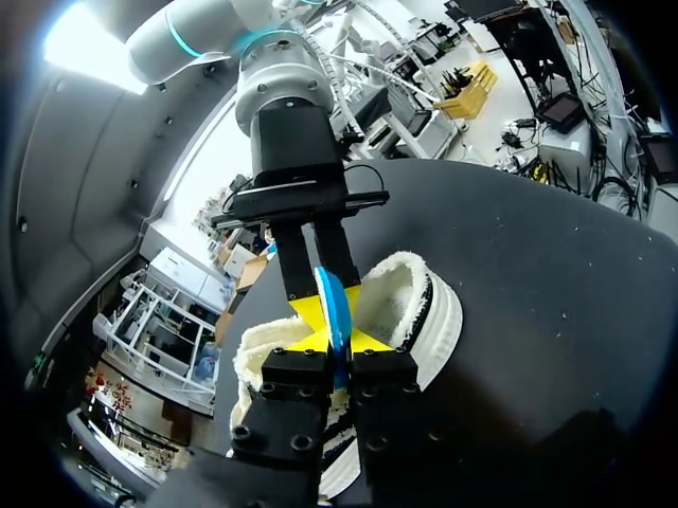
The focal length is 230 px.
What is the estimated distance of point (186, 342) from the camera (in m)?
2.48

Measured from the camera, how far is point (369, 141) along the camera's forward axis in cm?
205.1

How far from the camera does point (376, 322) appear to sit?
0.16m

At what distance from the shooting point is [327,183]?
0.506 ft

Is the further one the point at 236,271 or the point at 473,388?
the point at 236,271

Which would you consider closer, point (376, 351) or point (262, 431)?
point (262, 431)

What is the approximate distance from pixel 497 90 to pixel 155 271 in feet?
17.91

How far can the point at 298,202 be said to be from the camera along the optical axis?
14.6 centimetres

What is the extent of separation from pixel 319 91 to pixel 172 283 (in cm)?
426.6

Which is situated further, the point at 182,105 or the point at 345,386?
the point at 182,105

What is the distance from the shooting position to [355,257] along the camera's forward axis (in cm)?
28.7

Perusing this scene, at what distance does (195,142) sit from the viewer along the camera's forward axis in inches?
133.70

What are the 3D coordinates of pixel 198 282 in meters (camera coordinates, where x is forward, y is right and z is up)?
(3.656, -2.742, -0.654)

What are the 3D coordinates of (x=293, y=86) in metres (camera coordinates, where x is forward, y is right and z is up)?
(0.148, -0.039, 0.135)

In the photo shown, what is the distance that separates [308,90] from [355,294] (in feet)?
0.56

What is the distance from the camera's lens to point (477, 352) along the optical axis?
112 millimetres

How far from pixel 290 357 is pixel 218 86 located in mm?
4972
